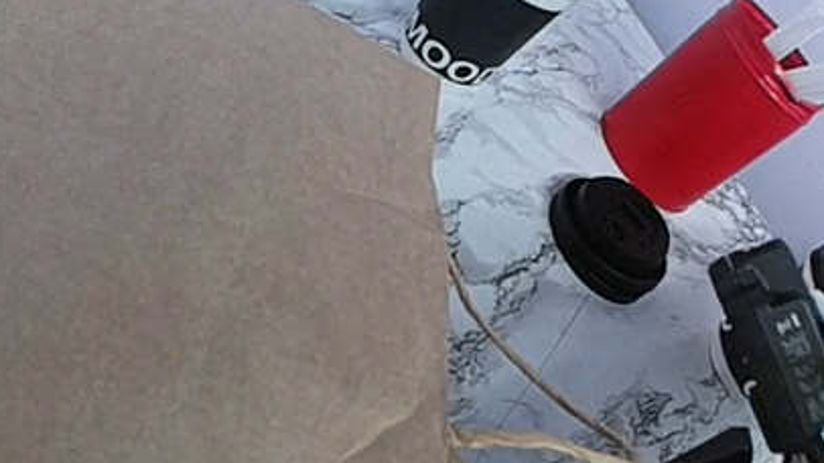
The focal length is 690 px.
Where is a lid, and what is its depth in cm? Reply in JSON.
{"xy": [611, 236], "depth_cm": 40.9}
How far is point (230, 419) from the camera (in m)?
0.118
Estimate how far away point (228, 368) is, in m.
0.122
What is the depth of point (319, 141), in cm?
16.6
